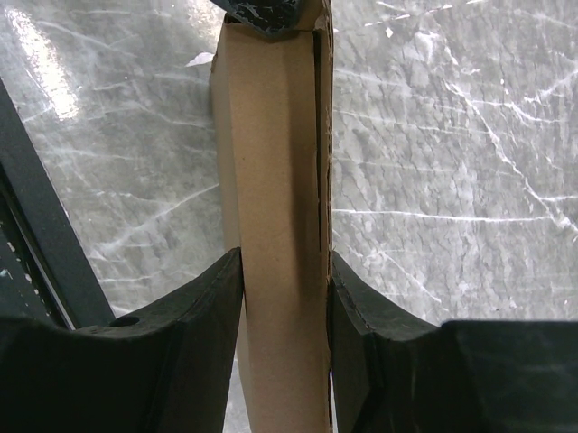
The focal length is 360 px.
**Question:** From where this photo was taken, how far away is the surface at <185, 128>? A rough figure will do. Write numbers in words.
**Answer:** Twenty-four centimetres.

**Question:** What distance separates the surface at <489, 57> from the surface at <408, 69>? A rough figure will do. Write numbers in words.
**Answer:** Eight centimetres.

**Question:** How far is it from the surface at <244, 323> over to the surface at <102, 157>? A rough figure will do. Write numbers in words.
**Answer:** Fifteen centimetres.

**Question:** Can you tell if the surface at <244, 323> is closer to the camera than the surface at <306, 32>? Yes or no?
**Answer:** No.

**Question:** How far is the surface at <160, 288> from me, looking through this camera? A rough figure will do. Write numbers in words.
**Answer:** Twenty-six centimetres.

